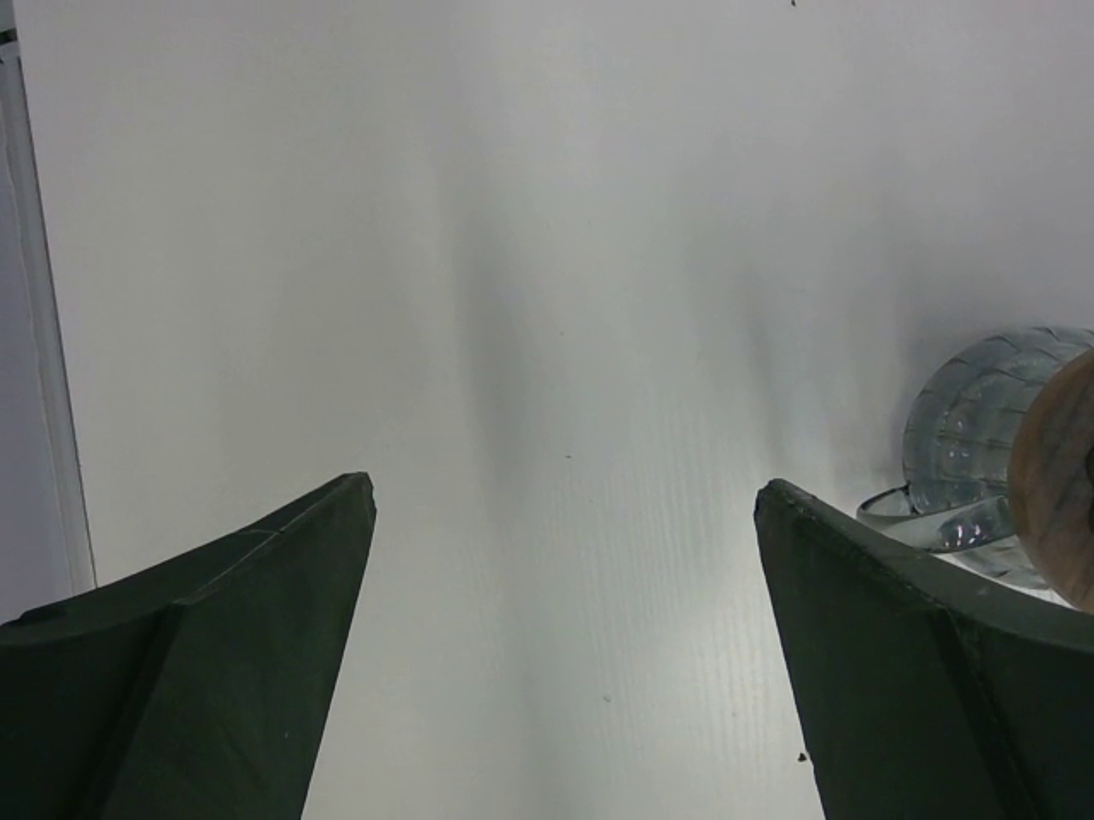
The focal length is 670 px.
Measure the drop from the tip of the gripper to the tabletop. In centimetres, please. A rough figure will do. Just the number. 18
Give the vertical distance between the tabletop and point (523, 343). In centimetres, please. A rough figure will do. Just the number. 0
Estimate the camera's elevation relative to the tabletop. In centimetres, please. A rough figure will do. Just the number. 33
